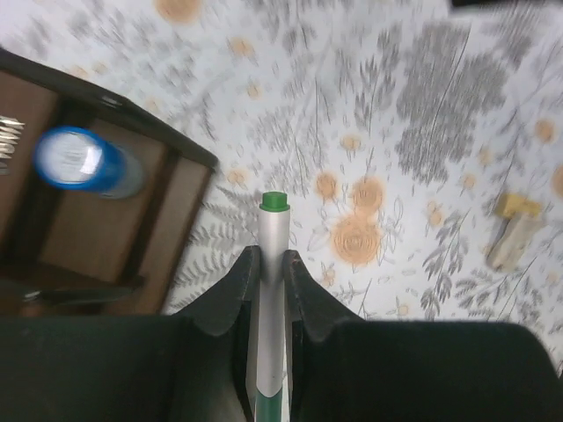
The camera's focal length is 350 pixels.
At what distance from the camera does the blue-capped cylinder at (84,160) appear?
About 14.8 centimetres.
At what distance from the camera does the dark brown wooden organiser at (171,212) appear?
About 25.4 centimetres.
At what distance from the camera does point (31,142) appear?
About 16.7 centimetres.
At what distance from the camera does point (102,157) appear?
About 15.1 centimetres.
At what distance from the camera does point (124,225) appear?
About 21.1 centimetres.
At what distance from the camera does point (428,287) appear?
About 31.6 centimetres.
